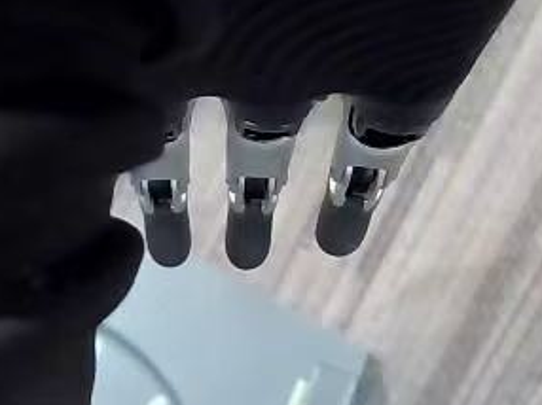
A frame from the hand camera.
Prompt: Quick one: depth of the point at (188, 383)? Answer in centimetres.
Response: Close to 33.4 centimetres.

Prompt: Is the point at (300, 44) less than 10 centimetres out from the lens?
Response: yes

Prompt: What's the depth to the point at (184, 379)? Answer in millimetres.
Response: The camera is 330 millimetres from the point at (184, 379).

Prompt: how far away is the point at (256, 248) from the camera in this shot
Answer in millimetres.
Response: That's 183 millimetres.

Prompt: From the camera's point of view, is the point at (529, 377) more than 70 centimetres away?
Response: no

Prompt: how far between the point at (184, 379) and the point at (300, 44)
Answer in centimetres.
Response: approx 29.0 centimetres

